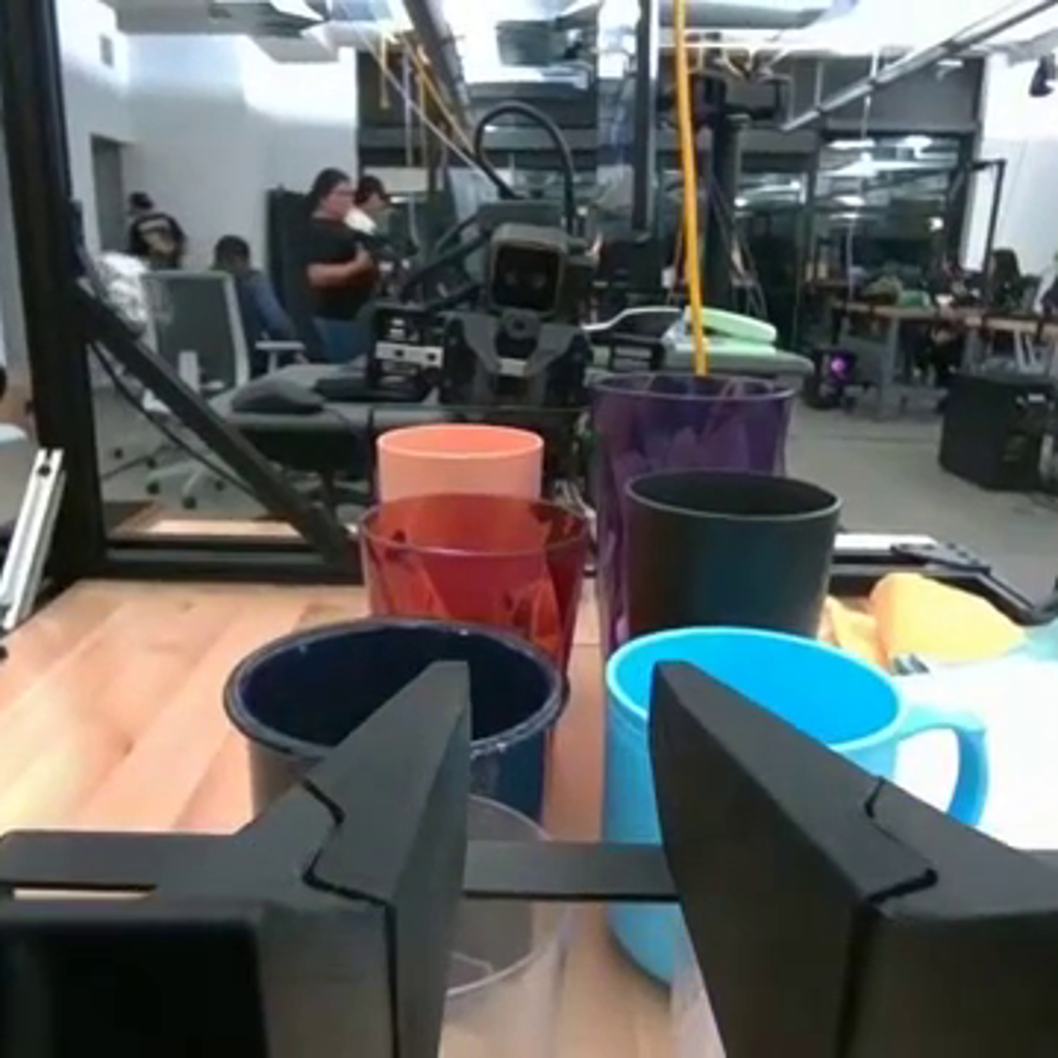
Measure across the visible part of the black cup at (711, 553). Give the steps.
Actual span ≈ 7.0 cm
Edges: (630, 553), (833, 553)
Apparent span = 833 - 630 = 203 px
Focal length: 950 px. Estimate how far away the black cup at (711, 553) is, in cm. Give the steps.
Depth = focal length × actual span / apparent span = 950 × 7.0 / 203 = 32.8 cm
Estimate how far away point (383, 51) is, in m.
5.129
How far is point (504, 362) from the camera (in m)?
0.562
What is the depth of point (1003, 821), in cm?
39.4
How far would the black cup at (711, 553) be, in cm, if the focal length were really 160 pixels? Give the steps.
Depth = focal length × actual span / apparent span = 160 × 7.0 / 203 = 5.5 cm
